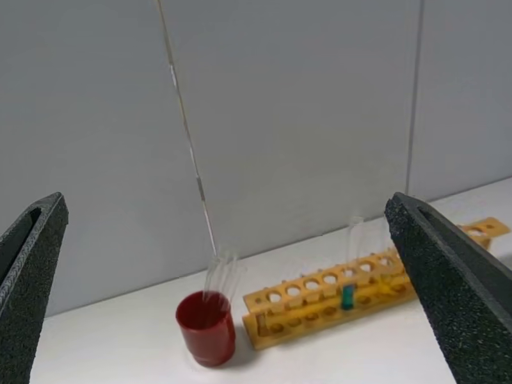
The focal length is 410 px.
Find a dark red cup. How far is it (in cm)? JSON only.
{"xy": [203, 314], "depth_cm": 64.3}
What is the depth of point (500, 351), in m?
0.07
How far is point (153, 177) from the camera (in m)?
0.69
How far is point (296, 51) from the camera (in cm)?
62.7
